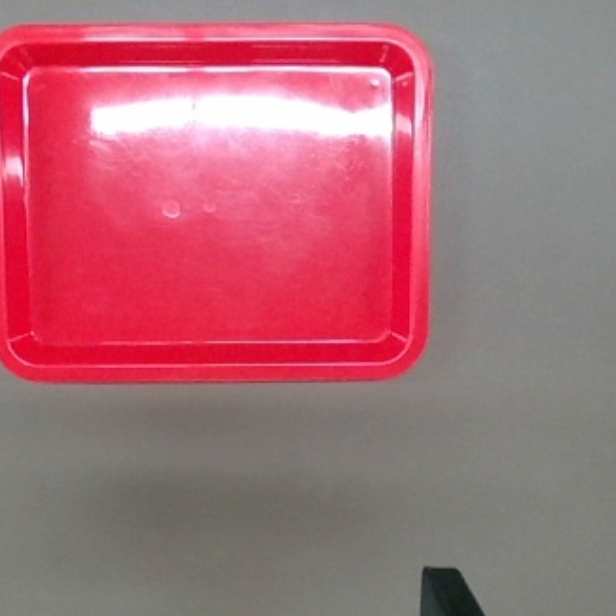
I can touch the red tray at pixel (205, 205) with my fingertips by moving 2.8cm left, 10.4cm up and 43.1cm forward.
